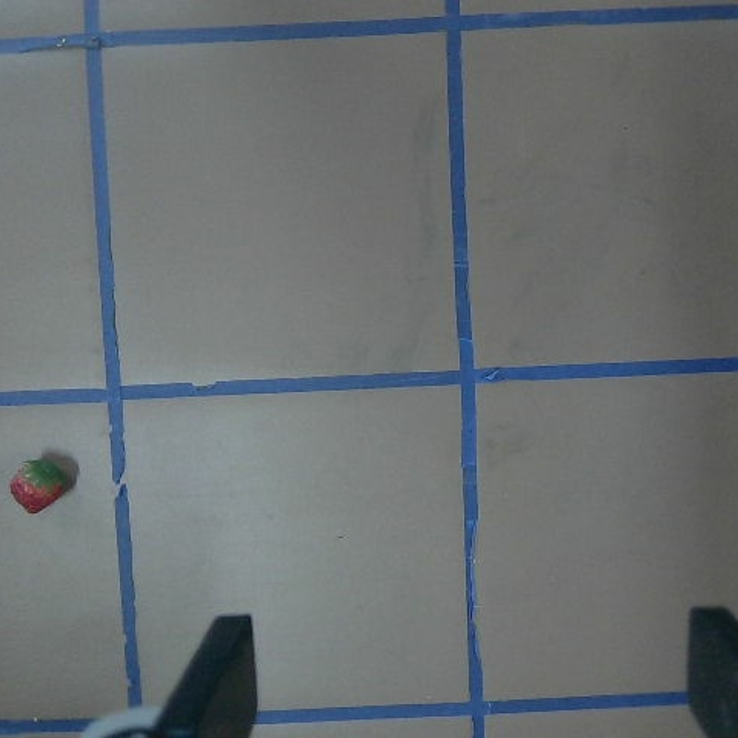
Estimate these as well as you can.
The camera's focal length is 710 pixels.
Q: lateral offset of the small red strawberry from the end effector's fingertips. Use a full sentence. Answer: The lateral move that lines the hand up with the small red strawberry is 10.3 in to the left.
camera to the small red strawberry distance pls
Use a full sentence. Answer: The small red strawberry sits 18.4 in from the camera.
